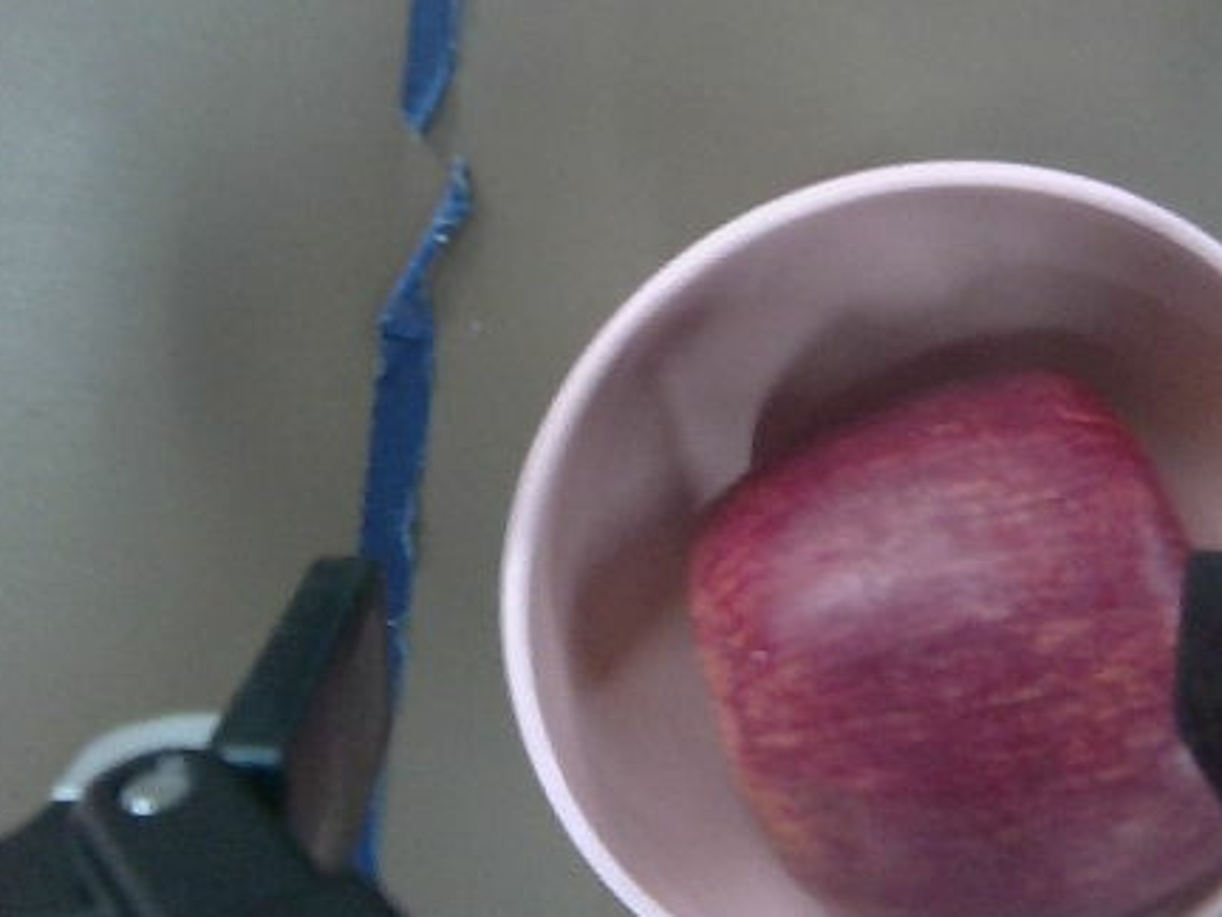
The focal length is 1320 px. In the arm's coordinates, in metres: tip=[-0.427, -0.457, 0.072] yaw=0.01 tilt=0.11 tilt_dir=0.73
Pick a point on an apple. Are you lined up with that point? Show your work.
Apple: at (937, 587)
Spot straight below the gripper: (756, 544)
Offset right in the image: about 0.023 m
Offset up in the image: about -0.004 m
Image right, in the arm's axes = (cos(yaw), sin(yaw)) = (cos(0.01), sin(0.01)) = (1.000, 0.010)
Image up, in the arm's axes = (-sin(yaw), cos(yaw)) = (-0.010, 1.000)
Move = offset right * image right + offset up * image up = 0.023 * (1.000, 0.010) + (-0.004) * (-0.010, 1.000) = (0.023, -0.004) m
Target = tip + move = (-0.427, -0.457) + (0.023, -0.004) = (-0.404, -0.461) m
Distance to move = sqrt(0.023^2 + (-0.004)^2) = 0.023 m
Lined up (within 0.02 m)? 0.023 >= 0.02, so no
